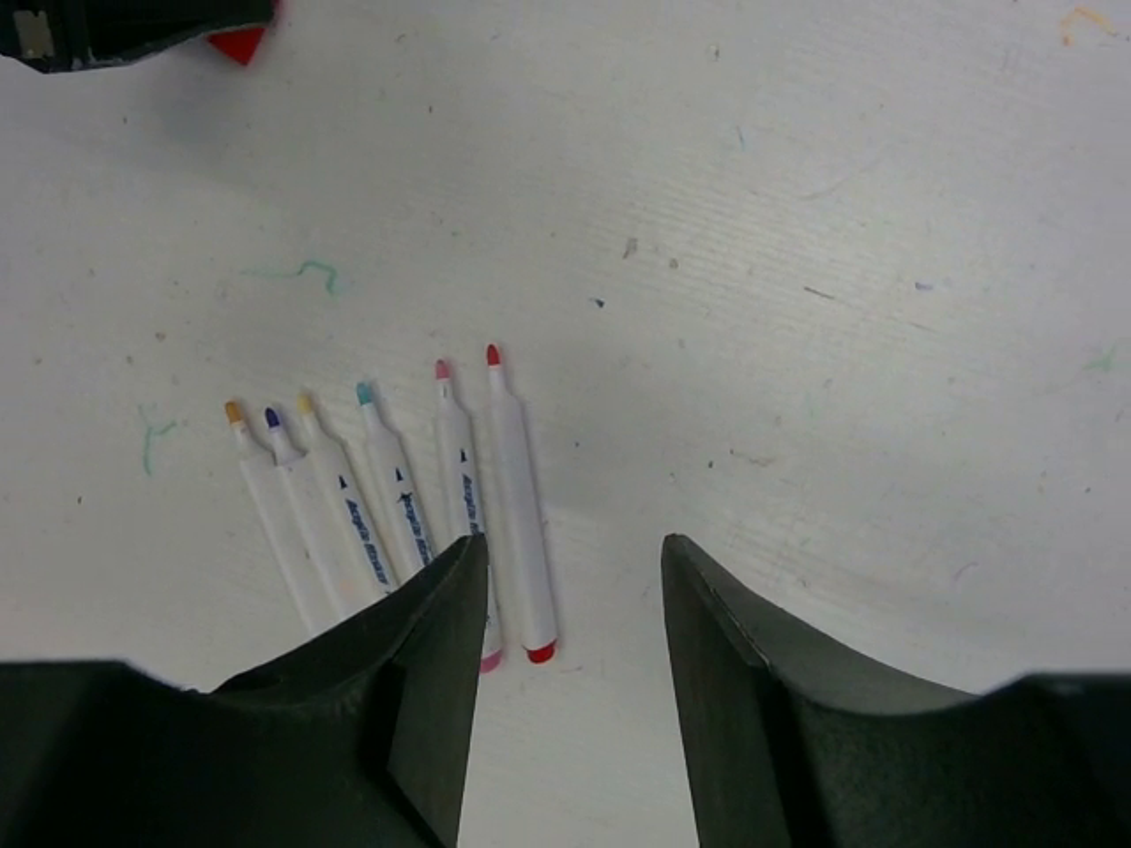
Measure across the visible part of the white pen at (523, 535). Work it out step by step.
True size ≈ 11.5 cm
Edge pixels: (495, 346), (543, 662)
Apparent size = √((543 − 495)² + (662 − 346)²) = 320 px
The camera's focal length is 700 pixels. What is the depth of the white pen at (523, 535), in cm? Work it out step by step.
Depth = focal length × true size ÷ apparent size = 700 × 11.5 ÷ 320 = 25.2 cm
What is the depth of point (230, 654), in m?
0.267
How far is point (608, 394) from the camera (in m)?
0.237
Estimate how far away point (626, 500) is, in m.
0.243
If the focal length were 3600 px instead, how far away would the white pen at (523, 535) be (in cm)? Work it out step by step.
Depth = focal length × true size ÷ apparent size = 3600 × 11.5 ÷ 320 = 129.4 cm
